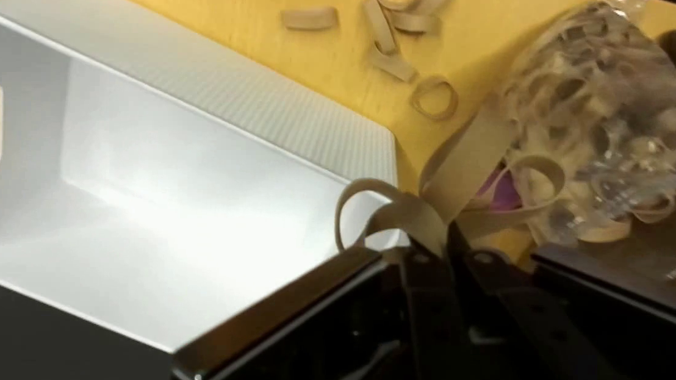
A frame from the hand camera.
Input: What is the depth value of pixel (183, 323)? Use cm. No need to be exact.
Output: 56 centimeters
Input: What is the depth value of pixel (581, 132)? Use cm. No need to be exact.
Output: 31 centimeters
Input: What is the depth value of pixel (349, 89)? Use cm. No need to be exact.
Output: 47 centimeters
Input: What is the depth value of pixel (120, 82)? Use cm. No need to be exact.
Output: 51 centimeters
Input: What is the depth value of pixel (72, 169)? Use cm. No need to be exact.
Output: 57 centimeters
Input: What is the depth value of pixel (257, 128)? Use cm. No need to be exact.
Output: 36 centimeters
